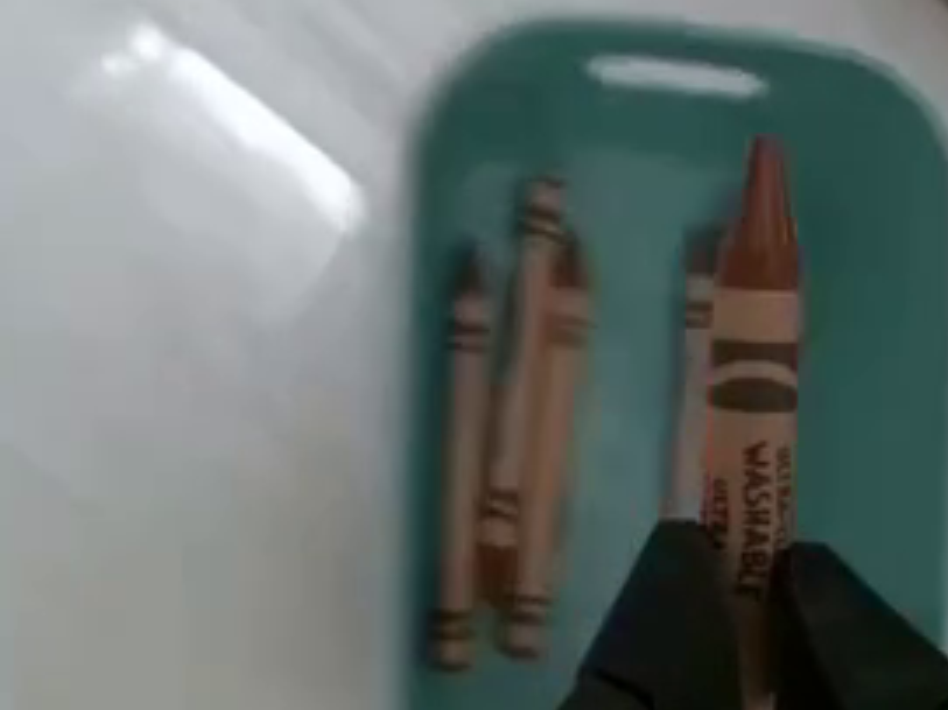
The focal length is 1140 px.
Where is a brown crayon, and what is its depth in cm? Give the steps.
Pixel: (571, 278)
Edges: (521, 657), (579, 241)
Size in the image = sqrt((579 - 521)^2 + (657 - 241)^2) = 420 px
Actual size ≈ 8.8 cm
Distance = focal length * actual size / size in the image = 1140 * 8.8 / 420 = 23.9 cm
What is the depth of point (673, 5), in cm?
25.8
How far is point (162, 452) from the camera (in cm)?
22.7
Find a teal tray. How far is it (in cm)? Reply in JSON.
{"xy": [624, 106], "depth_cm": 23.6}
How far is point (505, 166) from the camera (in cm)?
24.3
